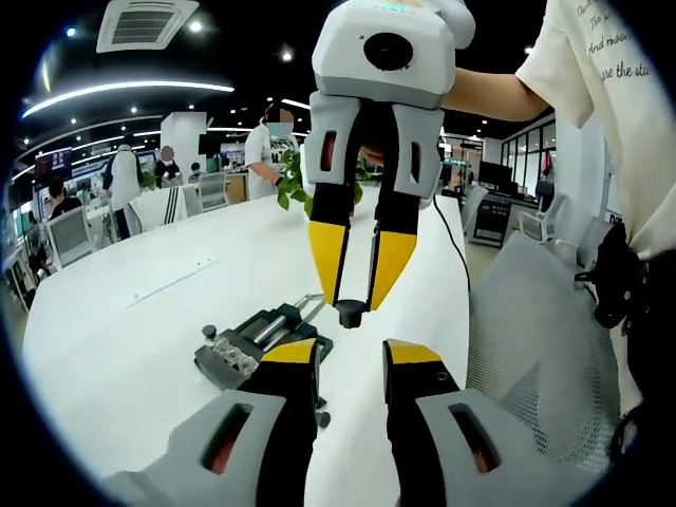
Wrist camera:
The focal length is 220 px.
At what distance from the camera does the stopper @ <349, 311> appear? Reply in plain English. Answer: That's 0.122 metres.
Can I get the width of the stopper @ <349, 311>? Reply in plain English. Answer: I'd estimate 0.014 metres.
